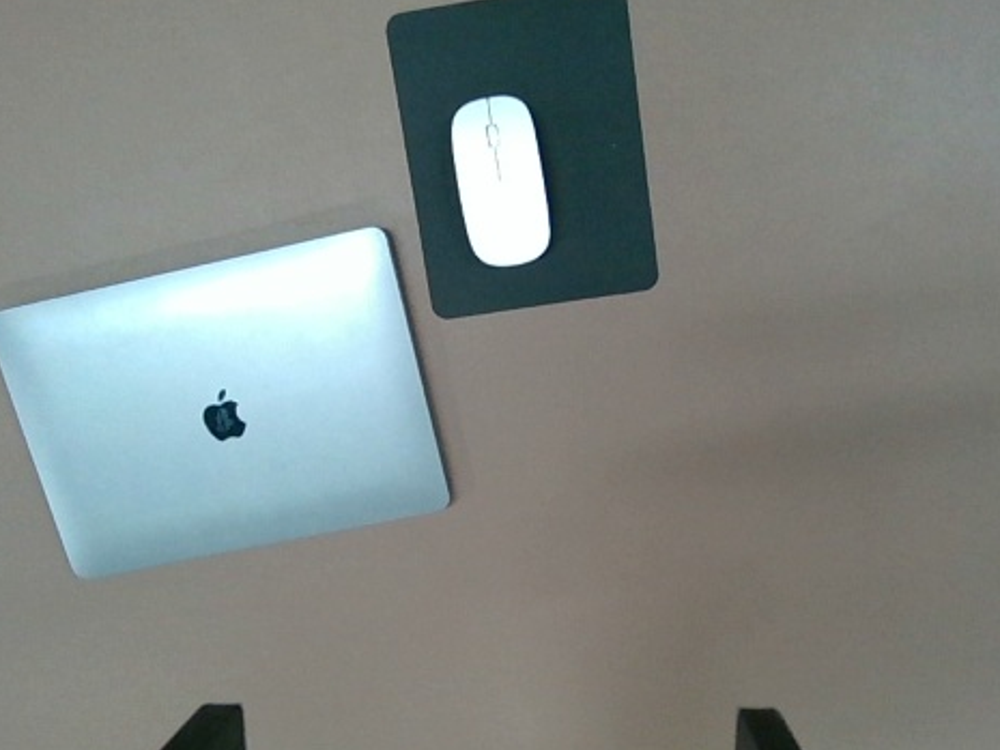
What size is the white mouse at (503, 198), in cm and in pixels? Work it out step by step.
Real span ≈ 11.5 cm
Endpoints: (486, 96), (515, 266)
Span in pixels = √((515 - 486)² + (266 - 96)²) = 172 px
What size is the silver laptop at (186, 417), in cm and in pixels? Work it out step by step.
Real span ≈ 30.2 cm
Endpoints: (32, 453), (416, 366)
Span in pixels = √((416 - 32)² + (453 - 366)²) = 394 px
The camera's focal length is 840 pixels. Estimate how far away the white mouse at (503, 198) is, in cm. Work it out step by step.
Distance from the camera = focal length × real span / span in pixels = 840 × 11.5 / 172 = 56.2 cm
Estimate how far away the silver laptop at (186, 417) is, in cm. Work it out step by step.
Distance from the camera = focal length × real span / span in pixels = 840 × 30.2 / 394 = 64.4 cm
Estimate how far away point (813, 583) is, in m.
0.648
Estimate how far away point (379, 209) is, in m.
0.591
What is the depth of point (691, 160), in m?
0.581
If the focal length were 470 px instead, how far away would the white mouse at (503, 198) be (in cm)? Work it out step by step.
Distance from the camera = focal length × real span / span in pixels = 470 × 11.5 / 172 = 31.4 cm
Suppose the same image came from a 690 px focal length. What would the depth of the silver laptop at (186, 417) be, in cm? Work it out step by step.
Distance from the camera = focal length × real span / span in pixels = 690 × 30.2 / 394 = 52.9 cm
